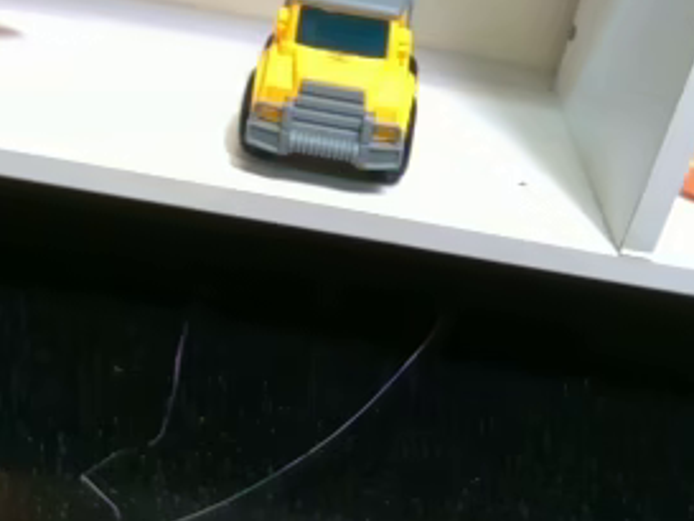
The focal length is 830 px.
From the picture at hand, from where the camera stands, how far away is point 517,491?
320 millimetres

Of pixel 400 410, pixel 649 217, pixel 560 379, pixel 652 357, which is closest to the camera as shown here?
pixel 649 217

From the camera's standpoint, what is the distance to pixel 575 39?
1.330 ft

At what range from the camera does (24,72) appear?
351 mm

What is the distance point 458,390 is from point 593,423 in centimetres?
6.1

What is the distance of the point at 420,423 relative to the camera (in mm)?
345

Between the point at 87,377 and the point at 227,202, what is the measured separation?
0.100 metres

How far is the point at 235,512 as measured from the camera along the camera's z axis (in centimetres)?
28.8

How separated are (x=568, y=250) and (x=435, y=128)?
95mm

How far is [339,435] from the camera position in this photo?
33.1 centimetres

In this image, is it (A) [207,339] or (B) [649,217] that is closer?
(B) [649,217]

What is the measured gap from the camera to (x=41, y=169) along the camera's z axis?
29.9cm

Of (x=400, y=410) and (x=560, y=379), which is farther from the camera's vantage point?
(x=560, y=379)

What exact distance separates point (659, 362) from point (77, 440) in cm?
27.9

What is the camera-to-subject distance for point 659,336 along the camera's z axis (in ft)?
1.416

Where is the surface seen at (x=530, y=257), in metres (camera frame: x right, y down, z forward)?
(0.067, -0.001, 0.303)

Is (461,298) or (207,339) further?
(461,298)

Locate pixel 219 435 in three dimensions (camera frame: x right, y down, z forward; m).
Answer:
(-0.050, 0.069, 0.318)

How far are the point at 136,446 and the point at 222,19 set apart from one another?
240 mm

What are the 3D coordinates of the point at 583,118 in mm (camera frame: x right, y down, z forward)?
(106, -63, 373)

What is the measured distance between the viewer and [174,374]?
345 millimetres

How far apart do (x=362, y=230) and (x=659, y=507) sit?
0.163 meters

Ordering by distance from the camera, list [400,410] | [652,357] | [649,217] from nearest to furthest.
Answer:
[649,217]
[400,410]
[652,357]
